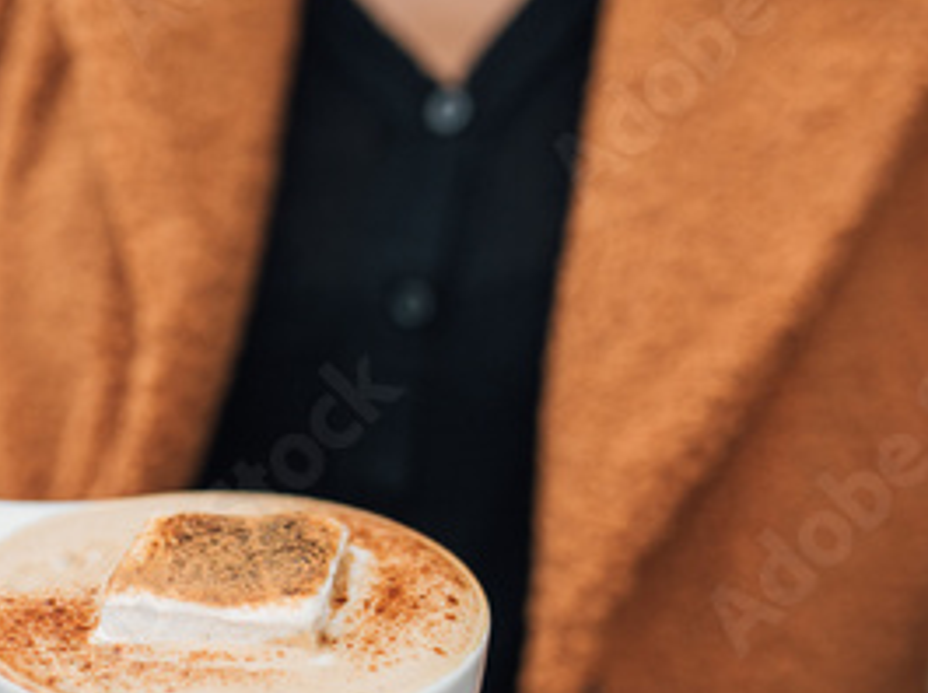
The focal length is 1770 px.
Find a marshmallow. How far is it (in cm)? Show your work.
Pixel: (225, 579)
Endpoints: (103, 600), (341, 561)
Size in the image = √((341 − 103)² + (600 − 561)²) = 241 px
Real size ≈ 5.1 cm
Depth = focal length × real size / size in the image = 1770 × 5.1 / 241 = 37.5 cm
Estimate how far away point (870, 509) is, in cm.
50.0
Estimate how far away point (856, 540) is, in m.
0.501
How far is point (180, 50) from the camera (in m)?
0.527
